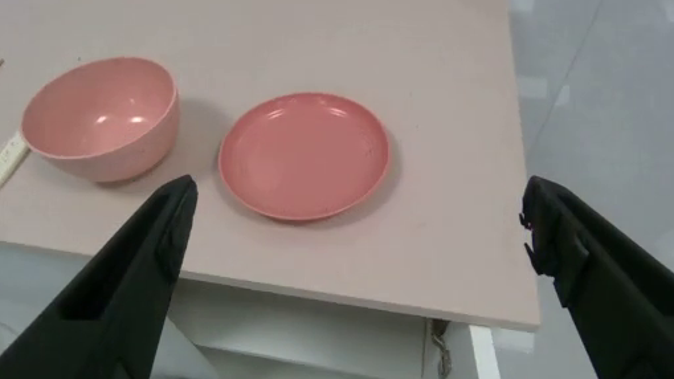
Operator: teleop here, will the bowl seen at column 102, row 114 fit between the pads at 20 centimetres open? True or false?
Robot: True.
Operator: What's the distance between the plate seen at column 305, row 146 and the bowl seen at column 102, row 114? Reply in plain English.
Robot: Taking depth into account, the plate seen at column 305, row 146 and the bowl seen at column 102, row 114 are 22.3 centimetres apart.
Operator: Width of the plate please. Reply in plain English.
Robot: The breadth of the plate is about 16.7 centimetres.
Operator: What's the distance from my viewpoint to the plate? Reply in plain English.
Robot: The plate has a depth from the camera of 45.2 centimetres.
